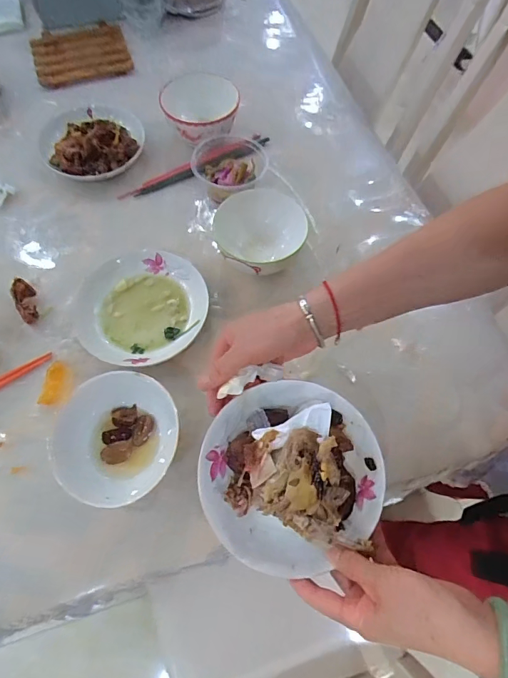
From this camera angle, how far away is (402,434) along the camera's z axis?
18.55 inches

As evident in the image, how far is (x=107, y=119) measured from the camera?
66.8cm

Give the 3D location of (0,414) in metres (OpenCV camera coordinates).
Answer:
(-0.298, 0.089, 0.470)

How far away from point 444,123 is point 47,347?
83.4 cm

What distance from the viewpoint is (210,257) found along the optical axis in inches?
22.92

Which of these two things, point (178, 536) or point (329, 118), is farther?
point (329, 118)

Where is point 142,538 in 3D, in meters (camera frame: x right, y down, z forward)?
(-0.119, 0.213, 0.427)

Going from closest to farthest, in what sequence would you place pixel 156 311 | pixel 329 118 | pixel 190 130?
pixel 156 311 < pixel 190 130 < pixel 329 118

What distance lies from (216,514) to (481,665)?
21.9cm

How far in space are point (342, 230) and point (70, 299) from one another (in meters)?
0.40

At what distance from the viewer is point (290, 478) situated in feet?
1.09

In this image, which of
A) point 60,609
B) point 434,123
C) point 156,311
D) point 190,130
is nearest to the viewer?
point 60,609

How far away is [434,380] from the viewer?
50.3cm

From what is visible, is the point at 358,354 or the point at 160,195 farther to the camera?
the point at 160,195

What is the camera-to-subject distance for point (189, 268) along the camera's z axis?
0.54 meters

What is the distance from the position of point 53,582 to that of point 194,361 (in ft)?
0.89

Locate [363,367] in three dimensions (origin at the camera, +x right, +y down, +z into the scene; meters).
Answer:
(0.141, 0.036, 0.513)

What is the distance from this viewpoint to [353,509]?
0.38m

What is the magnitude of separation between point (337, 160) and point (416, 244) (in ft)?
1.40

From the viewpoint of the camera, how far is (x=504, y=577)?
48.1 centimetres

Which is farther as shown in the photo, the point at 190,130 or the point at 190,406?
the point at 190,130

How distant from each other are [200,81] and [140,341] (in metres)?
0.45

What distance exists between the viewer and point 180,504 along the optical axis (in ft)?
1.47
